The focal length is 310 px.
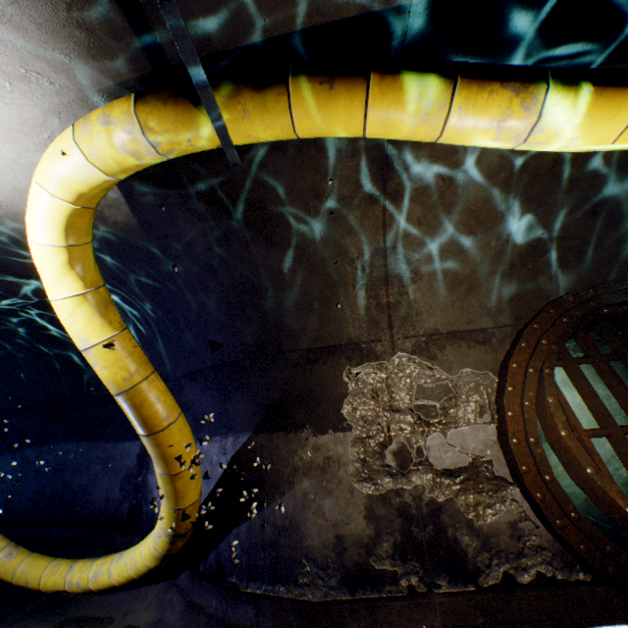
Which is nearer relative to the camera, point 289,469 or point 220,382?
point 289,469

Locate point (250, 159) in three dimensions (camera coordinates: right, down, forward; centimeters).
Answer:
(-57, -139, 282)

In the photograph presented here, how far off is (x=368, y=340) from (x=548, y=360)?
6.02 ft

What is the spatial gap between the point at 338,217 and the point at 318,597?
12.6 ft

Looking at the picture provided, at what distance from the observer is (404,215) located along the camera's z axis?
10.7ft

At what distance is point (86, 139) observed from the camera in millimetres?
2152

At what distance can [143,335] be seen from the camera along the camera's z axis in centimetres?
542

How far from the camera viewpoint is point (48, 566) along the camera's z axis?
15.9 feet

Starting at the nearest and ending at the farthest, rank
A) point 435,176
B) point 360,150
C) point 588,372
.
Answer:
point 360,150
point 435,176
point 588,372

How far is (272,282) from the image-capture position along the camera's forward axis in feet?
11.8

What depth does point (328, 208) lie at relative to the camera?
10.5 ft

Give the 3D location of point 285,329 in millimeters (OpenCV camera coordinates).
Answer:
(-343, 180, 3723)

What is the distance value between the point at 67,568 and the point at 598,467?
6.98 m

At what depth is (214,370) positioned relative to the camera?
4.21 metres

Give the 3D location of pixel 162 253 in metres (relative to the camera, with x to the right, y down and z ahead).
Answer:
(-1.82, -0.72, 3.76)

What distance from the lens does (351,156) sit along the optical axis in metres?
2.85

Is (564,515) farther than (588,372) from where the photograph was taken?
No

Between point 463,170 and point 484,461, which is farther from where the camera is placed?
point 484,461

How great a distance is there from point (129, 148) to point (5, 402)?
28.4ft

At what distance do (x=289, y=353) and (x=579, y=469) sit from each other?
2.88 metres

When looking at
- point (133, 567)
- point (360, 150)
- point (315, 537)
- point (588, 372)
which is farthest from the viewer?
point (588, 372)

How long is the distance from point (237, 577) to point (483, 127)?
4762 mm

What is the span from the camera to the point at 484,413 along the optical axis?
3449mm
